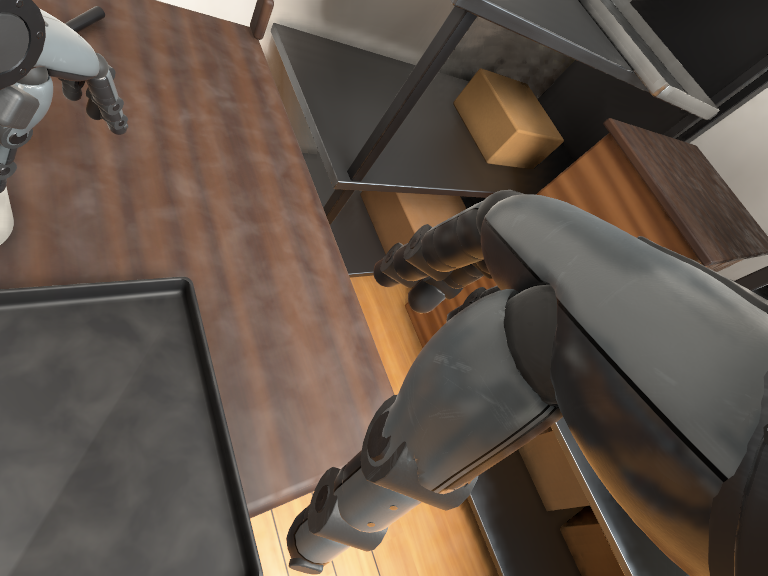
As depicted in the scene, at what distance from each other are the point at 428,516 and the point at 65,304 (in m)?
1.242

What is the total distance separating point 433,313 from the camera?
1.604 m

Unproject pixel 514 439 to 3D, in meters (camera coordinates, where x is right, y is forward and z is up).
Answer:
(0.027, 0.089, -0.031)

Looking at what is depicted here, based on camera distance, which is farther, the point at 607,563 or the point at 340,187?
the point at 607,563

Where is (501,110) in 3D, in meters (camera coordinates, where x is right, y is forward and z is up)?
(0.345, 1.263, 0.521)

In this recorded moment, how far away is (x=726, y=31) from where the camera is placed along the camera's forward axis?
1.313 metres

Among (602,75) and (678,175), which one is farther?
(602,75)

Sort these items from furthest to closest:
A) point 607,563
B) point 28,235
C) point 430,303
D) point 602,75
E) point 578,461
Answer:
1. point 602,75
2. point 607,563
3. point 578,461
4. point 28,235
5. point 430,303

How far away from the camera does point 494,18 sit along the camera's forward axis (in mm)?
698

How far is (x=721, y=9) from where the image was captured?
4.322 ft

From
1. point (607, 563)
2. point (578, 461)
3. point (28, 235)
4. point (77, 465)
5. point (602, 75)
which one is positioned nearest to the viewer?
point (77, 465)

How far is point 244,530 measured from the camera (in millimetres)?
405

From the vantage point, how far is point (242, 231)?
1.941ft

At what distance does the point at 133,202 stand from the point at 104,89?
0.209m

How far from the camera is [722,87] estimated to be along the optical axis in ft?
4.371

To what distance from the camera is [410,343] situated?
65.33 inches

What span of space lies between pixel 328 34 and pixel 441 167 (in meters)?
0.488

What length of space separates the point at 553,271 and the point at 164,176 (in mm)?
601

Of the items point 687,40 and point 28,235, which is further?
point 687,40

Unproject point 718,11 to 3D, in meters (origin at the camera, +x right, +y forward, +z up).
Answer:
(1.029, 1.323, 0.850)

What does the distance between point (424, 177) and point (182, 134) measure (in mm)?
639

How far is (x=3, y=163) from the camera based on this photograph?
31.2 cm

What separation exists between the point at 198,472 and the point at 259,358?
0.138 metres
